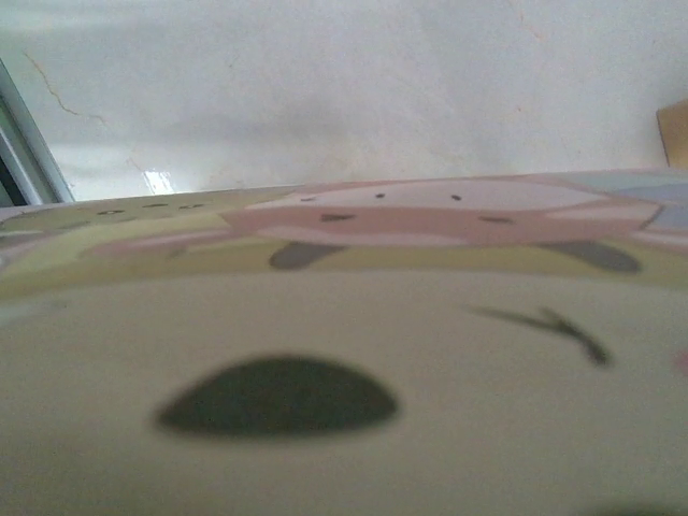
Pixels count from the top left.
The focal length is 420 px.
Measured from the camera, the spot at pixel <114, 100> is 26.1 cm away.
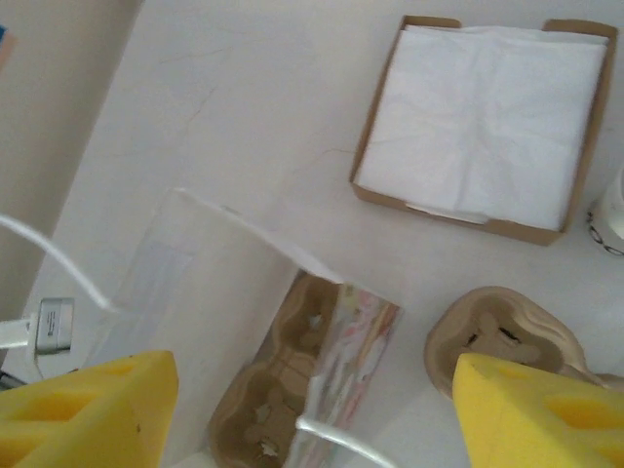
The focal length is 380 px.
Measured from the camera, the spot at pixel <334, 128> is 48.3 cm away.
